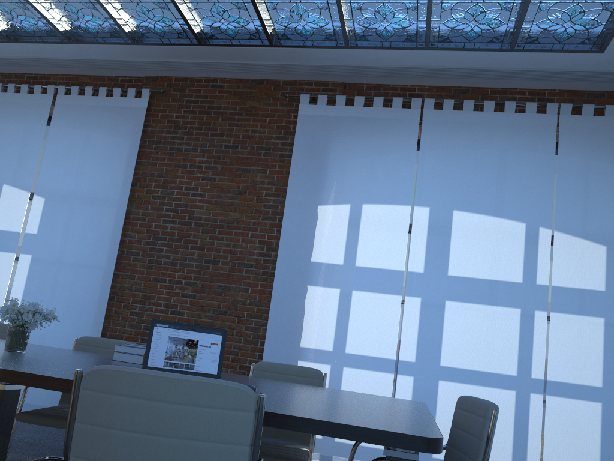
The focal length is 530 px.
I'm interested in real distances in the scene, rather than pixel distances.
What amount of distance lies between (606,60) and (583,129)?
2.15 ft

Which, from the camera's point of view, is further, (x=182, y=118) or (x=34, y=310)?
(x=182, y=118)

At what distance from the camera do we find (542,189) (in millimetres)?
5192

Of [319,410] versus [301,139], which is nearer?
[319,410]

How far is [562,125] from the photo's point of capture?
5.28 metres

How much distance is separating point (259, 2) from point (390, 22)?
1.18 metres

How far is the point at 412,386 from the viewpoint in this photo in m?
5.03

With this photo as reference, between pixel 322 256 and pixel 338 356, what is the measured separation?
1.03m

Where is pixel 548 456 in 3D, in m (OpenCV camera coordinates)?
(2.14, 1.81, 4.71)

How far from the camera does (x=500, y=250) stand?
5145 millimetres

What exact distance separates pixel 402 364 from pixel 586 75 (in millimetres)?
3306

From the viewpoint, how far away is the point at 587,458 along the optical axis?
4649 mm

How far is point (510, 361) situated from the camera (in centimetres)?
492

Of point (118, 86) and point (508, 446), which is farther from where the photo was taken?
point (118, 86)

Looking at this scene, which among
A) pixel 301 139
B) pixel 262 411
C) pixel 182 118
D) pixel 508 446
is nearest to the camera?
pixel 262 411

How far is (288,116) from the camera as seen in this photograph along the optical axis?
5.93 metres

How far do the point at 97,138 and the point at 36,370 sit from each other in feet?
15.2

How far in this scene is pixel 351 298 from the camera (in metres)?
5.31

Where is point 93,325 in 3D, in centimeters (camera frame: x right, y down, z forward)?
(-232, 79, 576)

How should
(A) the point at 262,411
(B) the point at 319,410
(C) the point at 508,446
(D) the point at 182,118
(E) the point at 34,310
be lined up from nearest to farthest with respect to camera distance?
(A) the point at 262,411, (B) the point at 319,410, (E) the point at 34,310, (C) the point at 508,446, (D) the point at 182,118

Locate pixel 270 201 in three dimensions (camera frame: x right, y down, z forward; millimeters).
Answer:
(-393, -539, 5759)

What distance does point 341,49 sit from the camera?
529 centimetres

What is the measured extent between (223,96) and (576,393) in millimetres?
4764
